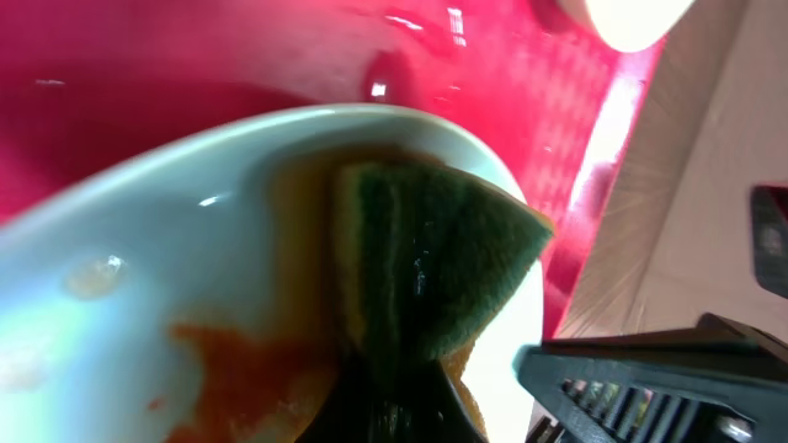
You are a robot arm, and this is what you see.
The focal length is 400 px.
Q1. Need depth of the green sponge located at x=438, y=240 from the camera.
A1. 4 inches.

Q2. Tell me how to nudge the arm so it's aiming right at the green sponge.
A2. Right by 0 inches, up by 1 inch.

